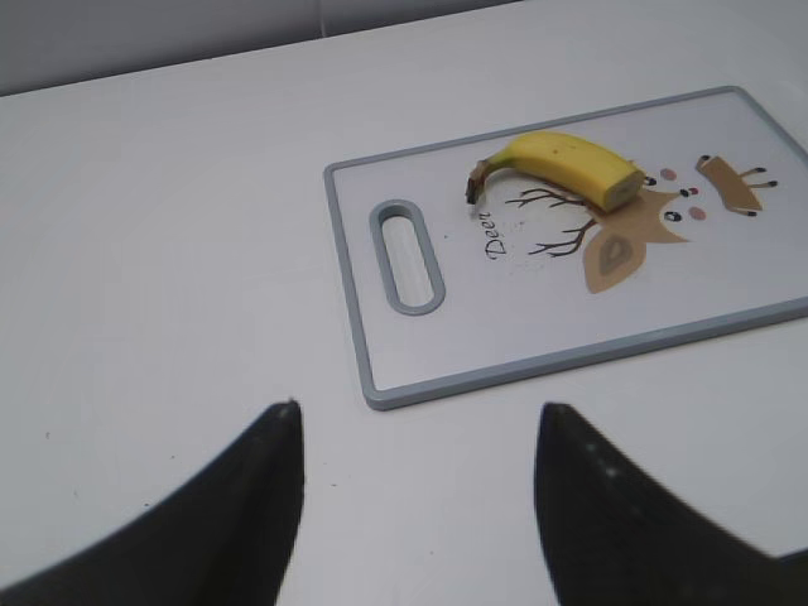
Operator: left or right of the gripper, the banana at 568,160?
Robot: Right.
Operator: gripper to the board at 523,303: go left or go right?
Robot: Right.
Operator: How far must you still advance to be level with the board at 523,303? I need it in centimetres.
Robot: About 27.7cm.
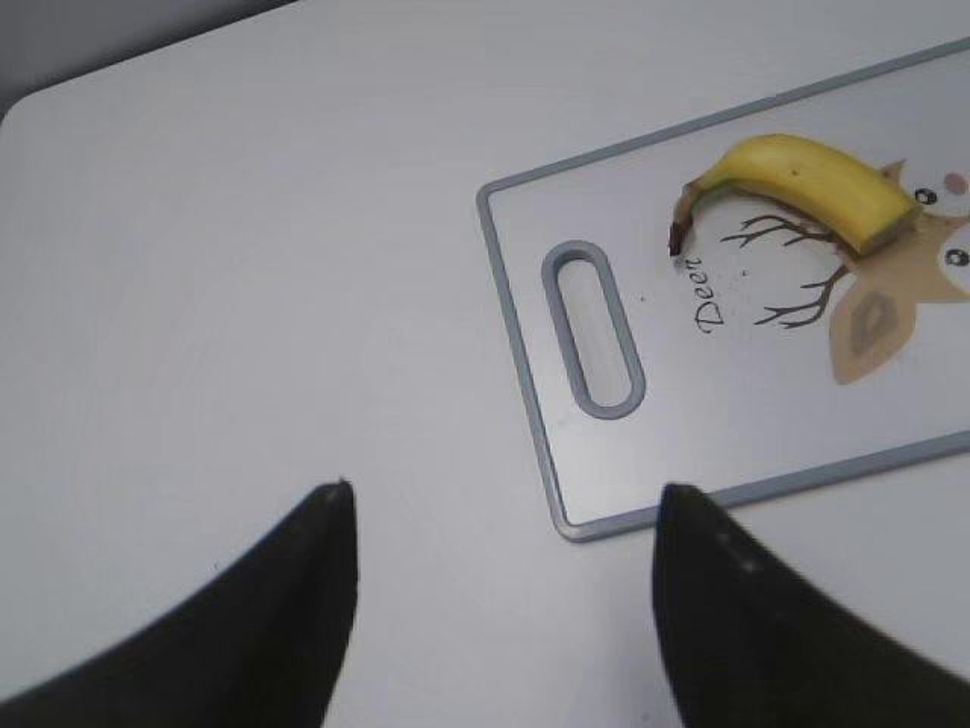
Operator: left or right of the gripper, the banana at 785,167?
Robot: Right.
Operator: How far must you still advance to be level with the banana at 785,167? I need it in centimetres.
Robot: About 30.8cm.
